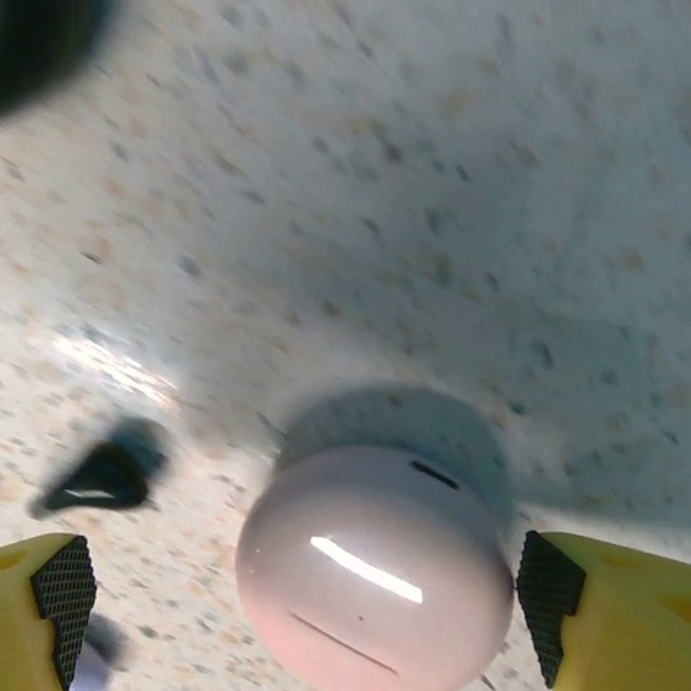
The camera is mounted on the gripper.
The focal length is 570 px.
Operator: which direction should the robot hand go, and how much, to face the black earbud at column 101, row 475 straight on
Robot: 40 mm left, 1 mm up
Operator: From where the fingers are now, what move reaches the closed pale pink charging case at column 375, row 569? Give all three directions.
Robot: 12 mm right, 1 mm down, 1 mm back
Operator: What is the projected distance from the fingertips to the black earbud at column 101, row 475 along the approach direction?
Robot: 20 mm
